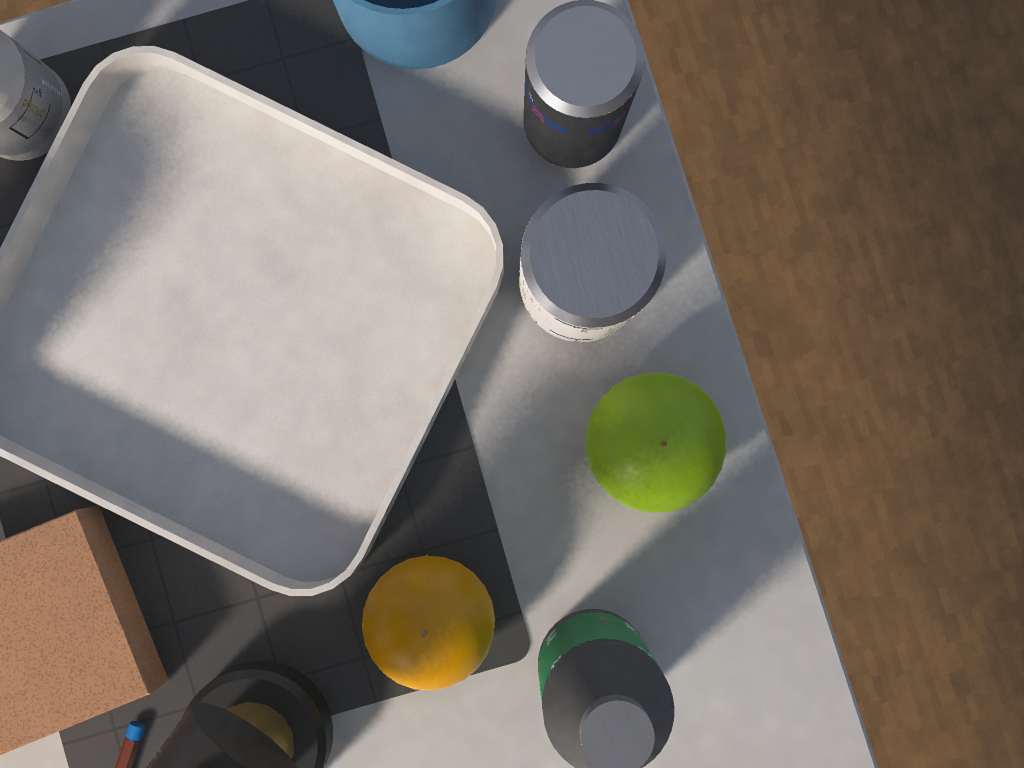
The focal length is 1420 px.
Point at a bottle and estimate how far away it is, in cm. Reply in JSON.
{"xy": [603, 692], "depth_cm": 60.1}
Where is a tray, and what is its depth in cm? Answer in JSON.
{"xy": [233, 319], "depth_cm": 75.6}
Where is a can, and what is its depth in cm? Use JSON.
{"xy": [590, 261], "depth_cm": 63.9}
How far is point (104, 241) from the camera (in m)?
0.757
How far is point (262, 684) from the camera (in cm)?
71.9
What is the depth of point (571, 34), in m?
0.630
